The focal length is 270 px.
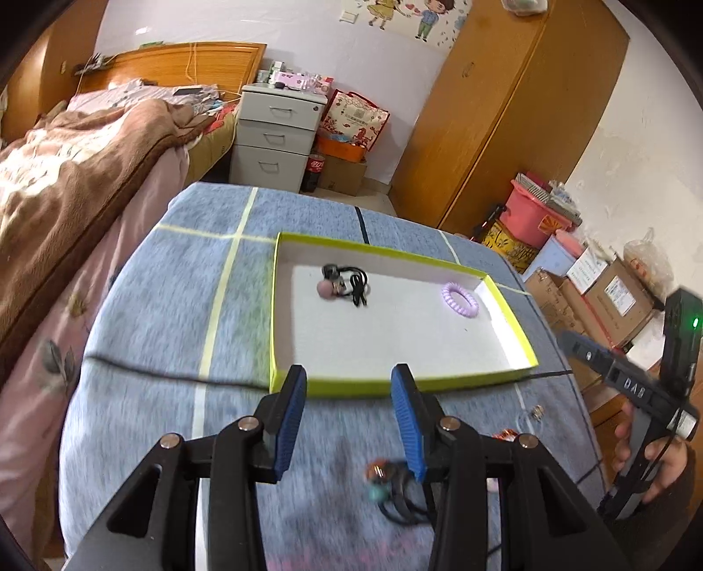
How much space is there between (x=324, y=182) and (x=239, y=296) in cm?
148.6

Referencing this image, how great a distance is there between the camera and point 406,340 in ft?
0.814

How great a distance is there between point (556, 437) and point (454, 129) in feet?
4.230

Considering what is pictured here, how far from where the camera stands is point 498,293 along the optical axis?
0.316m

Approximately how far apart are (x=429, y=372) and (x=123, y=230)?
57.0 cm

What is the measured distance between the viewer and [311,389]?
0.169 metres

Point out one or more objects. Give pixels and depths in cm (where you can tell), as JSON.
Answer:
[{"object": "beaded black tie", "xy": [387, 483]}, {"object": "brown blanket", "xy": [66, 175]}, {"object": "wooden wardrobe", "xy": [505, 110], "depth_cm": 71.1}, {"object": "thin black cable", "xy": [394, 516]}, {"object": "pink bead", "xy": [327, 289], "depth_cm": 24.5}, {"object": "purple spiral hair ring", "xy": [459, 300]}]

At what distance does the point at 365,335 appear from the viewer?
0.774 ft

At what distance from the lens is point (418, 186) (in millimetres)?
1342

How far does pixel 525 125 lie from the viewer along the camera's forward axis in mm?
745

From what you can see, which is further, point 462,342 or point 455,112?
point 455,112

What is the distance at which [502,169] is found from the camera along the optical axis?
35.67 inches

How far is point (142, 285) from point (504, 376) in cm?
34.9

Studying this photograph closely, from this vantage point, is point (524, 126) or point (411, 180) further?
point (411, 180)

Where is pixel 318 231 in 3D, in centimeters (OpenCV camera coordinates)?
(-3.5, -8.8, 32.4)

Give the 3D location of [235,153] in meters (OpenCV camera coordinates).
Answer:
(-0.541, -0.720, 1.088)

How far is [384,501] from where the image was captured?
14.4 centimetres

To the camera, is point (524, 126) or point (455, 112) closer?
point (524, 126)
